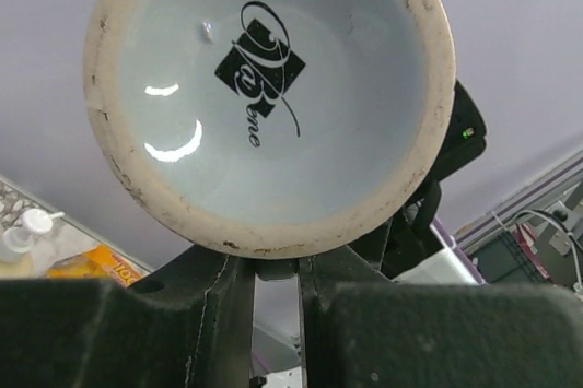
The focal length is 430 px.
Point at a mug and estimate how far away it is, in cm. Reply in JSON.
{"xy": [269, 67], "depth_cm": 8.7}
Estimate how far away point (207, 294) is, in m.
0.067
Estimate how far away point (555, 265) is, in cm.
76.3
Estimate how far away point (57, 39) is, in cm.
59.5
